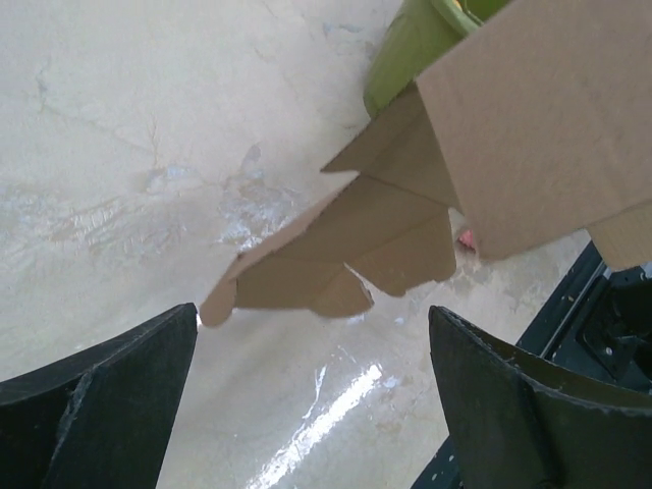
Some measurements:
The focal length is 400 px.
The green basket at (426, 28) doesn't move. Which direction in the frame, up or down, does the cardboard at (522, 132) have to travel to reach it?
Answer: up
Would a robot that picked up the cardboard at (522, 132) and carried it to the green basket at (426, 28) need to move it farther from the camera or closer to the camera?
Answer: farther
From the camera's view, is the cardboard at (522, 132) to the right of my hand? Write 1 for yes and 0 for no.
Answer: 1
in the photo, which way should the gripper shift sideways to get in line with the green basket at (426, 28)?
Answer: right
